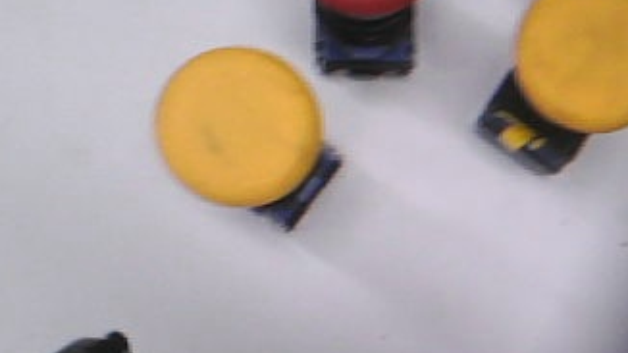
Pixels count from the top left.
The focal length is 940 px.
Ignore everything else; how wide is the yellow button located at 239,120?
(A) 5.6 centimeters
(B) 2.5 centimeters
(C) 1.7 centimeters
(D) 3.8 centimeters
D
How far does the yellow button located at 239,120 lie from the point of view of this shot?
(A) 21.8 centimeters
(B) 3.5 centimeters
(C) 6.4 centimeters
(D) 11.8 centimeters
A
